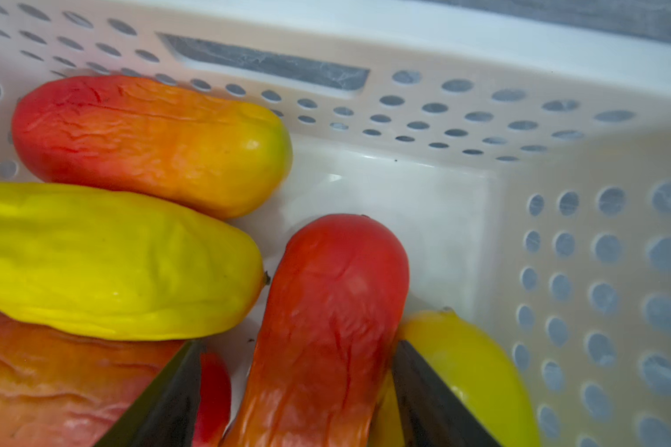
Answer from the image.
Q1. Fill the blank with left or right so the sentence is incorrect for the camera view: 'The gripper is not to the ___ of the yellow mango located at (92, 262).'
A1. right

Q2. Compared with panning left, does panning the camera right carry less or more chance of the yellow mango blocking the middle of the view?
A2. less

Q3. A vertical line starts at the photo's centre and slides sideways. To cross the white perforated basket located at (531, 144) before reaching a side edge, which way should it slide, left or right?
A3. right

